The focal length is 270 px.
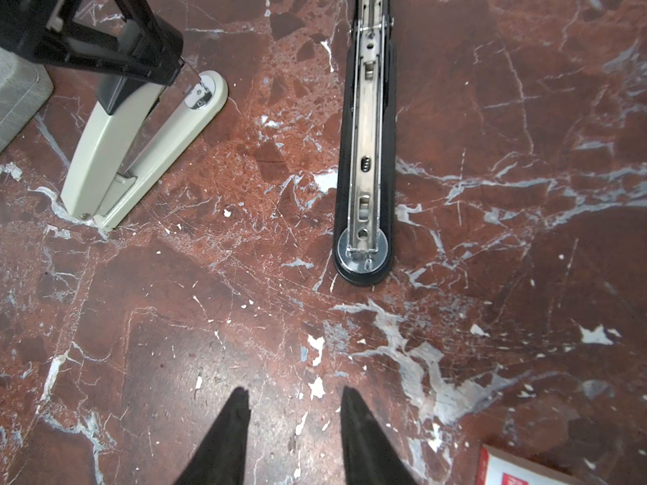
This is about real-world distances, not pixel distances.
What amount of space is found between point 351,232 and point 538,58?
149mm

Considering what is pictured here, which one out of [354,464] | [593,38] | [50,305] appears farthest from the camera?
[50,305]

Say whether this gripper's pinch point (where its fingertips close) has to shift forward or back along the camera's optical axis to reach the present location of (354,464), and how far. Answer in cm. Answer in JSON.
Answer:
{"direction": "back", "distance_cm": 1.7}

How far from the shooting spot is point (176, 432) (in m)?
0.176

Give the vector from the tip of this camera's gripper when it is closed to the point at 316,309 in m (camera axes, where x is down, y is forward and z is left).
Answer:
(-0.011, 0.081, -0.007)

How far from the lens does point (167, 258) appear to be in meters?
0.200

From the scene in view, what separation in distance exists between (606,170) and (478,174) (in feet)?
0.189

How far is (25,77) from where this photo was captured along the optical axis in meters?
0.235

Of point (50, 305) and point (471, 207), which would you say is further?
point (50, 305)

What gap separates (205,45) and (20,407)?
13.10 inches

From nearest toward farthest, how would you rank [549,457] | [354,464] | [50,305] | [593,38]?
[354,464] < [549,457] < [593,38] < [50,305]

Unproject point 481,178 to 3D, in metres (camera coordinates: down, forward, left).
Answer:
(-0.035, 0.172, -0.091)

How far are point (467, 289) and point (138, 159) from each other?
0.255 metres

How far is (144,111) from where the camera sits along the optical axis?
0.582 ft

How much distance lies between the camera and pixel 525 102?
17.5 cm

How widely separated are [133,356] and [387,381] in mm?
183

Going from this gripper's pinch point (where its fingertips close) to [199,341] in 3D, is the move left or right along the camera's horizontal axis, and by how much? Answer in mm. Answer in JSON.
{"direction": "left", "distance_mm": 76}

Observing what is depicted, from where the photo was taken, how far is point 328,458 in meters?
0.159

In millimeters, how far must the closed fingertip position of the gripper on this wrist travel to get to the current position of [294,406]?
86

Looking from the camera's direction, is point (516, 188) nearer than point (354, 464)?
No

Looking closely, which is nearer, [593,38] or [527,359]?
[527,359]

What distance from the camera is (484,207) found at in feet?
0.553

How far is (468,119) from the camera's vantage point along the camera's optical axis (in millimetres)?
179

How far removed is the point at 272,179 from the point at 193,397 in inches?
6.01

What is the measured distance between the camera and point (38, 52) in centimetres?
11.3

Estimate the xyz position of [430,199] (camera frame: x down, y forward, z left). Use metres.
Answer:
(-0.024, 0.174, -0.063)

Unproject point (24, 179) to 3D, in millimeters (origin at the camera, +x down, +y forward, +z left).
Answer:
(-61, 246, 307)
